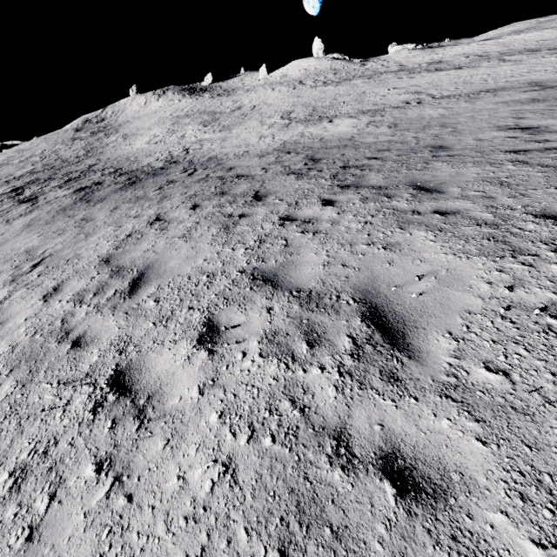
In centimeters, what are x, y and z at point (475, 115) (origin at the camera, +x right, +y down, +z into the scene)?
(849, -703, 1199)

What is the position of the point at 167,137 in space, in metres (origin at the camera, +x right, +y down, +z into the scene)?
(-13.27, -16.92, 33.31)

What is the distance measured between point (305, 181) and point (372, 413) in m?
7.12

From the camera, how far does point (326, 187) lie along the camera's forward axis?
7.13m

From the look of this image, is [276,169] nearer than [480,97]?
Yes

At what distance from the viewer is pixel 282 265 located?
4215 mm

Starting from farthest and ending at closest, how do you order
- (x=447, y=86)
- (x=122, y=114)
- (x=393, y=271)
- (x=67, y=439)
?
(x=122, y=114) > (x=447, y=86) > (x=393, y=271) > (x=67, y=439)

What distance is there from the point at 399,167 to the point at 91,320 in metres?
7.73

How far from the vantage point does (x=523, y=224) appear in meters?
3.78

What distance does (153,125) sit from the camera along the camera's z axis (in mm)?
43188

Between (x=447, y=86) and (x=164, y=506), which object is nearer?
(x=164, y=506)

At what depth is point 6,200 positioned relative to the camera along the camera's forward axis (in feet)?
57.6

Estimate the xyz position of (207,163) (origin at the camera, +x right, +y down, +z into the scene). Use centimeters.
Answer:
(-397, -645, 1558)

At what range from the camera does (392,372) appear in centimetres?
236

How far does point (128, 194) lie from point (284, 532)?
13.2m

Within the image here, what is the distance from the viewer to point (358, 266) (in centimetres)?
374

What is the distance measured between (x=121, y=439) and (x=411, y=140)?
1209 centimetres

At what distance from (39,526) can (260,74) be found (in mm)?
77151

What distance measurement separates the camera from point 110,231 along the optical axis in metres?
7.88

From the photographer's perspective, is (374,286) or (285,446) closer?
(285,446)

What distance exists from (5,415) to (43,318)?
6.55ft

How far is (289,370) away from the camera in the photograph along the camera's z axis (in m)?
2.61

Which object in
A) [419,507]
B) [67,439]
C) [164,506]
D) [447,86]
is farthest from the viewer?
[447,86]
